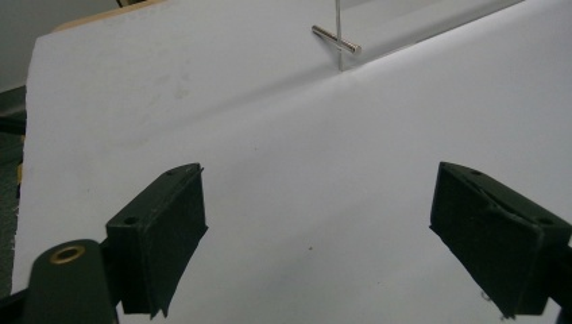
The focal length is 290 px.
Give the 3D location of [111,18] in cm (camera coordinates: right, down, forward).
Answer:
(-20.2, -16.6, 33.6)

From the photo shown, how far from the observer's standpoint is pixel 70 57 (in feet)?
0.959

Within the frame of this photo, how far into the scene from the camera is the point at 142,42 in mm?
297

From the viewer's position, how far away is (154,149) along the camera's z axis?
208mm

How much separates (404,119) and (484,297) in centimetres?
11.8

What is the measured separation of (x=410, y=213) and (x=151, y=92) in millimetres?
220

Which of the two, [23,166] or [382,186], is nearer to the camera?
[382,186]

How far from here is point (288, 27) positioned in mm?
290

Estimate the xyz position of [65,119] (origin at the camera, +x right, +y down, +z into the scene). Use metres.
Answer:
(-0.179, -0.035, 0.236)

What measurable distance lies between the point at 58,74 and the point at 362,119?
282 millimetres

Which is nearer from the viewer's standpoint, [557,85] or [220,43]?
[557,85]

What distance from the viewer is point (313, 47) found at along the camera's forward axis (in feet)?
0.875

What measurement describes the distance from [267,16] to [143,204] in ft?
0.940

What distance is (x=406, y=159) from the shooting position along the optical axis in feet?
0.612

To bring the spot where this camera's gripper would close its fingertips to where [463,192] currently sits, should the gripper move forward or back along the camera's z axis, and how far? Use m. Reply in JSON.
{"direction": "back", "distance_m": 0.032}

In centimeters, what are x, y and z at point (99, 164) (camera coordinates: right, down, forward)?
(-13.1, 0.1, 20.4)

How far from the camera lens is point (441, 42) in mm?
257

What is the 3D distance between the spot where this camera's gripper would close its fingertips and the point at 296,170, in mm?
74

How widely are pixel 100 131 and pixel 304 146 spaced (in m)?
0.158

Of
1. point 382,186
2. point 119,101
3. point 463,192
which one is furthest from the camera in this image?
point 119,101

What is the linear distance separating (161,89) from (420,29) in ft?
0.790

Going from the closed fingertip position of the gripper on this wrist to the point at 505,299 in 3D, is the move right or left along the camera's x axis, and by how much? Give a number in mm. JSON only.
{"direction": "right", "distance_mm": 42}

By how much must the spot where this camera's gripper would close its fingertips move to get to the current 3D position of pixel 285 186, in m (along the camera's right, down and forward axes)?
(-0.010, 0.008, 0.068)

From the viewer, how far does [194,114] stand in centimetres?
22.6

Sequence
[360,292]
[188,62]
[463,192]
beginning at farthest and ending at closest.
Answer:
[188,62] → [360,292] → [463,192]

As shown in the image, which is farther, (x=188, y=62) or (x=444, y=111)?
(x=188, y=62)

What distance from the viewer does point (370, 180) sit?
0.180 metres
